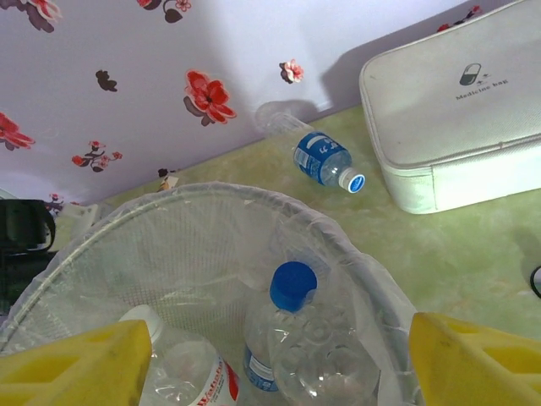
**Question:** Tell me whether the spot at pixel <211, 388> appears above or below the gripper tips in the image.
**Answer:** In the image, the spot at pixel <211, 388> is below the gripper tips.

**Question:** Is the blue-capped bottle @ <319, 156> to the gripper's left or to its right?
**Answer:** Right for the blue-capped bottle @ <319, 156>.

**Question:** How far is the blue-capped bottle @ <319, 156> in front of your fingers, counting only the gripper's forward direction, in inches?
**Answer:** 15 in.

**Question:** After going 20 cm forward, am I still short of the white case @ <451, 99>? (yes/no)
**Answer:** Yes.

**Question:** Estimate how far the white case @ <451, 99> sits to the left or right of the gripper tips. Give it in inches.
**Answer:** Around 8 in to the right.

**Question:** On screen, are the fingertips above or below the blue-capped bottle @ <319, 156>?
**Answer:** The fingertips appear below the blue-capped bottle @ <319, 156> in the image.

